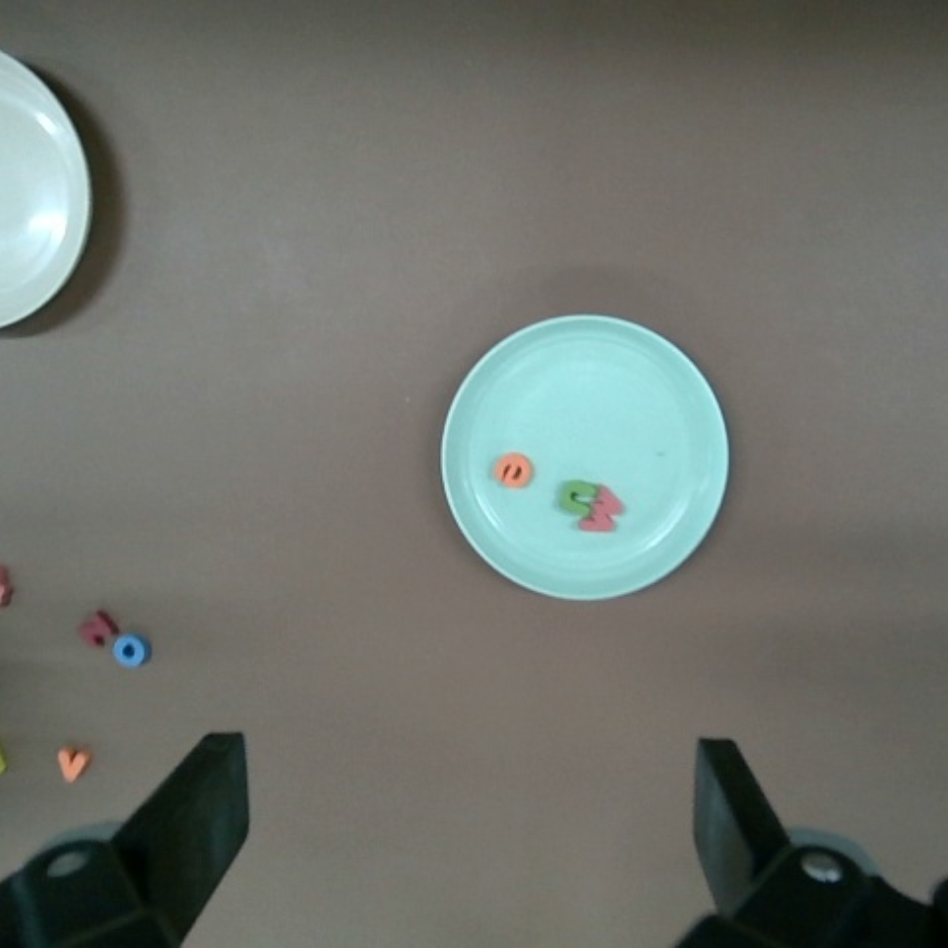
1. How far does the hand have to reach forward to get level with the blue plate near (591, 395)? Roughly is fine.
0.39 meters
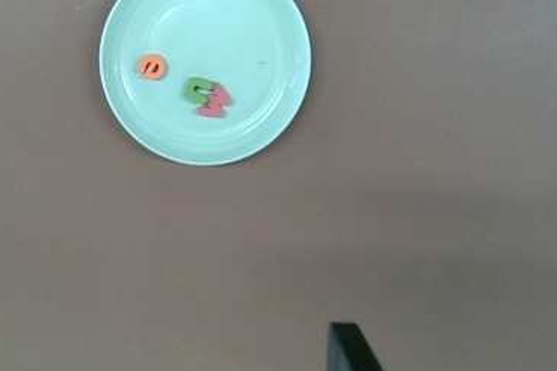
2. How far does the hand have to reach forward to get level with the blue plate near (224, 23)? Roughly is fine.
0.41 meters
